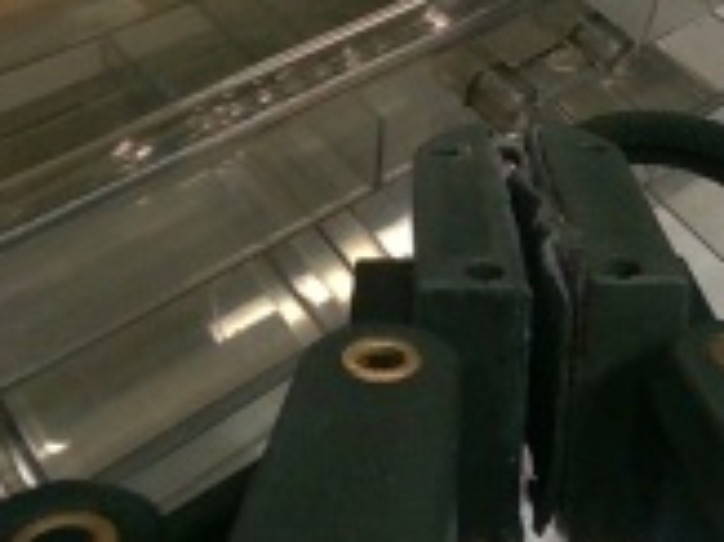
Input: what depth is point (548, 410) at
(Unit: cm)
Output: Somewhere near 8.4 cm.
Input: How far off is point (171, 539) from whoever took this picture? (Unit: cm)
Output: Its depth is about 6.6 cm.
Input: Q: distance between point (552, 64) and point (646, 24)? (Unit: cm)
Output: approx 3.4 cm
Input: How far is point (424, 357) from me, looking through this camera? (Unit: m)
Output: Maybe 0.074 m.
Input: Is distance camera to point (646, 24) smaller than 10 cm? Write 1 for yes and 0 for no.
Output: 0
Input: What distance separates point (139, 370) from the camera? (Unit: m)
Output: That's 0.167 m.
